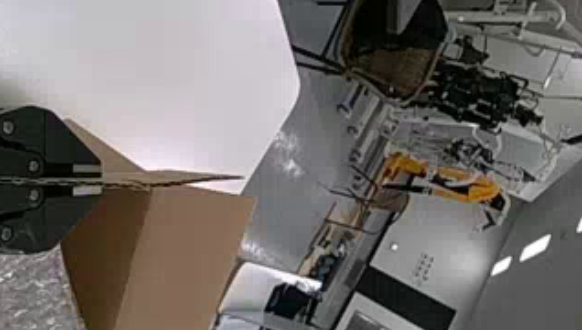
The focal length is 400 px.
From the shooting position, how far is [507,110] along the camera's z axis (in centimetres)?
267.5

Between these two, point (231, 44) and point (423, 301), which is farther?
point (423, 301)

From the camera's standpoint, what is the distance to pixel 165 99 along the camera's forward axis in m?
0.41

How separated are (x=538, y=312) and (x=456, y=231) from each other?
3.31 m

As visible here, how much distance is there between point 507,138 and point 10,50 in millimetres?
6523

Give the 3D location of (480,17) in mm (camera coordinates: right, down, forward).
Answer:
(1370, -1073, 3025)

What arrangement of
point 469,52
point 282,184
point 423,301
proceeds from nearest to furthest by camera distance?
point 282,184, point 469,52, point 423,301

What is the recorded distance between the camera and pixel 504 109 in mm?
2647

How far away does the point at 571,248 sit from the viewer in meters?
5.20

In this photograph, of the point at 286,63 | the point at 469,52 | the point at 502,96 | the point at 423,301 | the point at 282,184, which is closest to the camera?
the point at 286,63

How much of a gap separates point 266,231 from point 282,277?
1795 mm

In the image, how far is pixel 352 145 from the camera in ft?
13.99

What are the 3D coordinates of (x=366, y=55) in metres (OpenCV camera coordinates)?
(0.372, -0.542, 2.026)

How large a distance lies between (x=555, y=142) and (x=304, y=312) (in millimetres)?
2316

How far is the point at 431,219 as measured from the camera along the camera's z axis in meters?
8.59

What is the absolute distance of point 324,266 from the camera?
517.3 cm

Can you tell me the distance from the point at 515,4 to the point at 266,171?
6.912 feet

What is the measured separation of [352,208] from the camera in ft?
17.72

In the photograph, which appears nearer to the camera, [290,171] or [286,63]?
[286,63]

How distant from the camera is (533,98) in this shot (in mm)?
2702

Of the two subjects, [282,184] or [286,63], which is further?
[282,184]

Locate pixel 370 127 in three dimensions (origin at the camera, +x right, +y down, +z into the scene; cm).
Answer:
(85.3, -40.6, 441.3)

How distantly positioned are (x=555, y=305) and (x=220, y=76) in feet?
18.59
